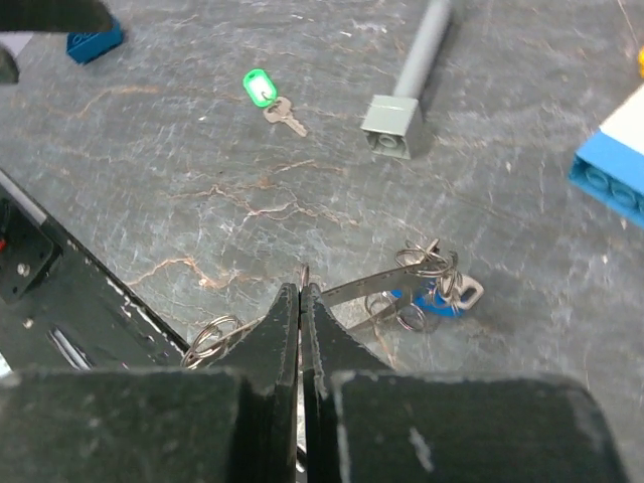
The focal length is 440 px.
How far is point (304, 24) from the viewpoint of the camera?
0.400 meters

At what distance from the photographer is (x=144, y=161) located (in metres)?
0.409

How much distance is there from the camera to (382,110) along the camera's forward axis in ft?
0.981

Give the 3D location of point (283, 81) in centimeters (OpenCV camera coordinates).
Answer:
(-3.5, -14.2, 38.4)

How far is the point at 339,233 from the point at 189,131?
0.623 feet

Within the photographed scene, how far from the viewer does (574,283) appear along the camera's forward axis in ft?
0.827

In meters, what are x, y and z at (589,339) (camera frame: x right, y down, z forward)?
(0.145, 0.053, 0.240)

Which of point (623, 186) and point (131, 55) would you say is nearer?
point (623, 186)

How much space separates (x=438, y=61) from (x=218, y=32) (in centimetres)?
23.2

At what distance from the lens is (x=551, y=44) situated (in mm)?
310

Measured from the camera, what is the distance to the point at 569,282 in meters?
0.253

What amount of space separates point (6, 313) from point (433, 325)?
0.383 metres

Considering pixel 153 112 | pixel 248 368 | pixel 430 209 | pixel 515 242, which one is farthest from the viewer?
pixel 153 112

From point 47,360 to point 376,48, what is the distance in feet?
1.245

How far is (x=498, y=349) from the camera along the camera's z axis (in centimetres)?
25.2

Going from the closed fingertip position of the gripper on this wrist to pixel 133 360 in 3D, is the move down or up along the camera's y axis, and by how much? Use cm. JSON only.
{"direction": "down", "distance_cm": 7.6}

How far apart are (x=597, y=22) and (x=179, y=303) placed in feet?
1.189

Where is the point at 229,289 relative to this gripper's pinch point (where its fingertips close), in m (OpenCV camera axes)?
(-0.062, 0.019, 0.177)

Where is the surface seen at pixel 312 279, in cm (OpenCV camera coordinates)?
(-0.7, 2.7, 30.6)

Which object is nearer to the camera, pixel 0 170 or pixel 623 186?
pixel 623 186

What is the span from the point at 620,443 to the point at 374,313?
0.141m

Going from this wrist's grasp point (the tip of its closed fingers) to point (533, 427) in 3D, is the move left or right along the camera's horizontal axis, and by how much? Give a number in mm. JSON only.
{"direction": "right", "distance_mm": 23}

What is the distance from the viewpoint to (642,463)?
0.704ft

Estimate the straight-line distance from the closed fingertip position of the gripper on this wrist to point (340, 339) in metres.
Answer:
0.055

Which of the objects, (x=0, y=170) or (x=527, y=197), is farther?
(x=0, y=170)

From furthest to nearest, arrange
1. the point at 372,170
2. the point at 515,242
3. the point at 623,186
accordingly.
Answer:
the point at 372,170
the point at 515,242
the point at 623,186

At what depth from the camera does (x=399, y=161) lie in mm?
317
